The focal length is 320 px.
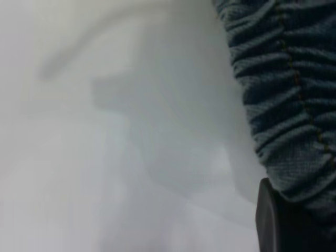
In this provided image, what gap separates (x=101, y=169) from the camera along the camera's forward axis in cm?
18.0

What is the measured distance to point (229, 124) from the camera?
17.6 cm

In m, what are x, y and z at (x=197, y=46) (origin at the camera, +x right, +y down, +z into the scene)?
(0.013, -0.042, 0.163)

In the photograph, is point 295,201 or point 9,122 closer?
point 295,201

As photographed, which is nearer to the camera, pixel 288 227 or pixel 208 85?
pixel 288 227

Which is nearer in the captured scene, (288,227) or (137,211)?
(288,227)

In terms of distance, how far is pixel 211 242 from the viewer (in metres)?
0.202

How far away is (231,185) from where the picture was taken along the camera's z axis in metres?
0.187

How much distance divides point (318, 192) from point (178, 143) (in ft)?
0.278

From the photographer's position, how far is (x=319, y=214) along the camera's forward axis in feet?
0.332

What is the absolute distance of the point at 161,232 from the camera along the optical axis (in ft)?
0.649

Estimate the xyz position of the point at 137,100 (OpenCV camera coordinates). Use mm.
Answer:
(-18, -16, 170)

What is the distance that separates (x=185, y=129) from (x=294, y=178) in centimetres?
7.7

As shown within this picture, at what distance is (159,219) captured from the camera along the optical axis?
0.638 ft

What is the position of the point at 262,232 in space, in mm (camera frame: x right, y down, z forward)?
(34, 39, 121)

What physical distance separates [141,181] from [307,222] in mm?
104

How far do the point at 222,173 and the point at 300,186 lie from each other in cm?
7.7

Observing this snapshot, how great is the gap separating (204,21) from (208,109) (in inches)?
1.78

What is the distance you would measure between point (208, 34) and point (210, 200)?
0.094m

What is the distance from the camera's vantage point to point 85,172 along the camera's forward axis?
0.592 feet

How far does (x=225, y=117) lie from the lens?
0.175 m
